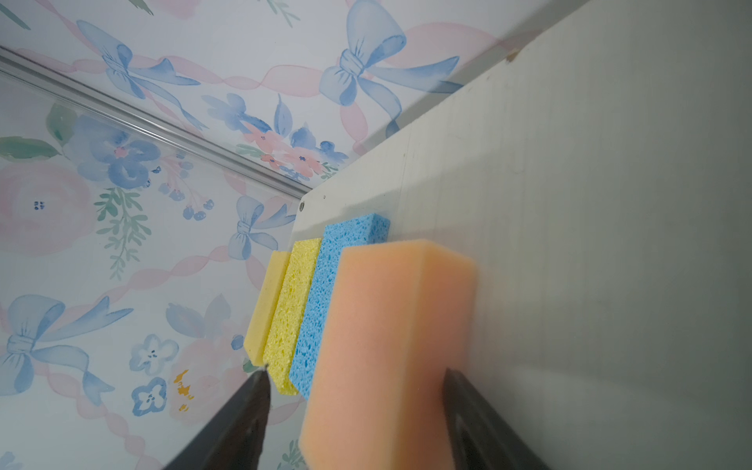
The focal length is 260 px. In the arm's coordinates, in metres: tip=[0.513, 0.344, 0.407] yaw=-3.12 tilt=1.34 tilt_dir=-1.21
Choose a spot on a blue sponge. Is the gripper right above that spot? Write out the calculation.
Blue sponge: at (364, 230)
Spot straight below the gripper: (376, 389)
Error right in the picture ~ -0.021 m
Error up in the picture ~ 0.094 m
Picture right, in the arm's axes = (cos(yaw), sin(yaw)) = (cos(-3.12), sin(-3.12)) = (-1.000, -0.022)
Picture up, in the arm's axes = (-sin(yaw), cos(yaw)) = (0.022, -1.000)
Move = error right * picture right + error up * picture up = -0.021 * (-1.000, -0.022) + 0.094 * (0.022, -1.000) = (0.023, -0.094) m
Target = tip + move = (0.513, 0.344) + (0.023, -0.094) = (0.536, 0.250) m
Distance to move = sqrt(0.023**2 + (-0.094)**2) = 0.097 m
Lined up (within 0.02 m)? 0.097 >= 0.02, so no
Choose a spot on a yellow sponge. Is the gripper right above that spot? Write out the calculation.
Yellow sponge: at (299, 276)
Spot straight below the gripper: (376, 389)
Error right in the picture ~ -0.124 m
Error up in the picture ~ 0.113 m
Picture right, in the arm's axes = (cos(yaw), sin(yaw)) = (cos(-3.12), sin(-3.12)) = (-1.000, -0.022)
Picture up, in the arm's axes = (-sin(yaw), cos(yaw)) = (0.022, -1.000)
Move = error right * picture right + error up * picture up = -0.124 * (-1.000, -0.022) + 0.113 * (0.022, -1.000) = (0.126, -0.110) m
Target = tip + move = (0.513, 0.344) + (0.126, -0.110) = (0.639, 0.234) m
Distance to move = sqrt(0.126**2 + (-0.110)**2) = 0.167 m
Lined up (within 0.02 m)? 0.167 >= 0.02, so no
